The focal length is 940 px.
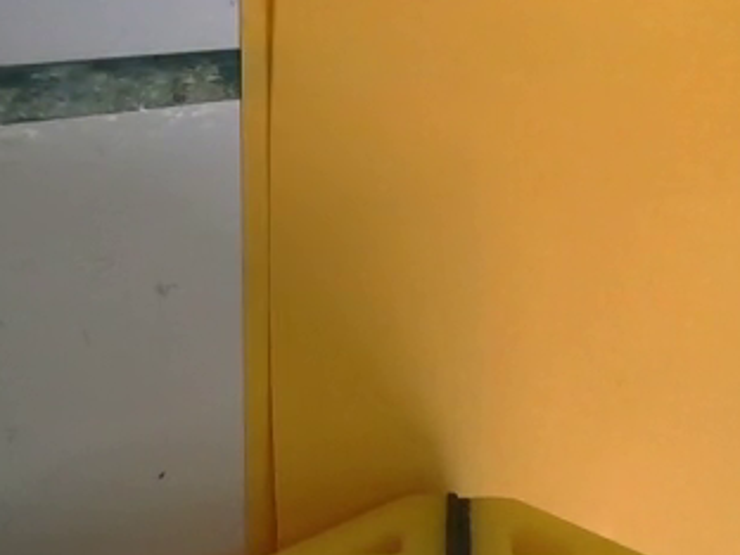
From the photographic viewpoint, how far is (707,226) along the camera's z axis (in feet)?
0.37

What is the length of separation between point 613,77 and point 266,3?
0.140 ft

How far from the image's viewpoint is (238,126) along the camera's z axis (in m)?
0.08

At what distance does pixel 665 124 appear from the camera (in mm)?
106

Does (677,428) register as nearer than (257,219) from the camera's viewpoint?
No

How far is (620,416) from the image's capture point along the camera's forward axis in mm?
111

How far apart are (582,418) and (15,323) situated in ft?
0.21

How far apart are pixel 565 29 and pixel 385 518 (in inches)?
2.02

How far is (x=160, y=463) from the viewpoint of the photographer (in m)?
0.08

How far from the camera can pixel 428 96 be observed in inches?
3.37

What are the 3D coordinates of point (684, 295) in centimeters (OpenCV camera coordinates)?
(3.9, 0.2, 11.4)

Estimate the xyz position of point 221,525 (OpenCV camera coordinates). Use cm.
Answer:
(-1.2, 2.1, 8.3)

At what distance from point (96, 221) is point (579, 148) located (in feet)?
0.17

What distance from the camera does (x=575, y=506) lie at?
0.11m

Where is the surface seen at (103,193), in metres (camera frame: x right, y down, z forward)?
(-0.020, -0.006, 0.071)

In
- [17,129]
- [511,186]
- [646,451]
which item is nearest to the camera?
[17,129]

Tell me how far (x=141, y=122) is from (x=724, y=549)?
0.10 metres

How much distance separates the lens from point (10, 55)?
65 millimetres

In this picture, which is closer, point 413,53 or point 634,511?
point 413,53

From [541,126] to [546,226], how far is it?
0.035ft

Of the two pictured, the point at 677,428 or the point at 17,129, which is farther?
the point at 677,428

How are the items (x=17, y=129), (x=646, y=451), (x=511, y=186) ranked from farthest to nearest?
(x=646, y=451), (x=511, y=186), (x=17, y=129)

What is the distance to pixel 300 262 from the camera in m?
0.08
